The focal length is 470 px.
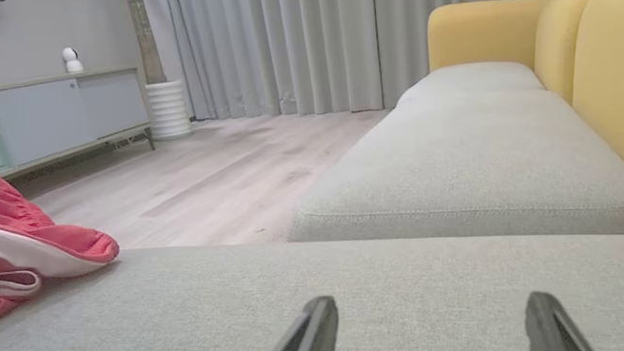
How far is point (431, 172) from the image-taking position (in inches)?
28.84

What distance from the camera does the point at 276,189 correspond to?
2.14m

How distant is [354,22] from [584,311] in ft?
12.61

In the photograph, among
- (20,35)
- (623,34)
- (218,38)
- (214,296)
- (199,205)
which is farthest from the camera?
(218,38)

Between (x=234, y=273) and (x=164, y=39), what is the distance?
3.98 metres

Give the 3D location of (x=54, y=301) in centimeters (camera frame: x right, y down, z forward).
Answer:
(-22.1, 11.2, 45.1)

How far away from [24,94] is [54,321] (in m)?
2.49

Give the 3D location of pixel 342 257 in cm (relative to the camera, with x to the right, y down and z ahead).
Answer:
(2.7, 7.5, 43.9)

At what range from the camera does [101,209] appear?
2.22 metres

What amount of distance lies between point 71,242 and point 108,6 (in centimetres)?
346.4

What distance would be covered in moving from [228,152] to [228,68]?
1.47m

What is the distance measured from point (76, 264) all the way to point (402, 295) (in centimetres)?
31.3

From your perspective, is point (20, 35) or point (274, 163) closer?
point (274, 163)

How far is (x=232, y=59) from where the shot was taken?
167.73 inches

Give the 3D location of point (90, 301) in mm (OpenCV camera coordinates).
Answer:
(-186, 109, 436)

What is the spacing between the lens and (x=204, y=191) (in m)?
2.27

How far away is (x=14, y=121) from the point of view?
2536 millimetres

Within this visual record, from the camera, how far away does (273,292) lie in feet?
1.26

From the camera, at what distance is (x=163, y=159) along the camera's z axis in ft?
10.11

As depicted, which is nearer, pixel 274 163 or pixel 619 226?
pixel 619 226

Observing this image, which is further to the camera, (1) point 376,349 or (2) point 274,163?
(2) point 274,163

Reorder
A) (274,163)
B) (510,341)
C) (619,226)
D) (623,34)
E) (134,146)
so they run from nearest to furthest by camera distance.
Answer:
(510,341)
(619,226)
(623,34)
(274,163)
(134,146)

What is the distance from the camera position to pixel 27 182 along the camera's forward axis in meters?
2.95
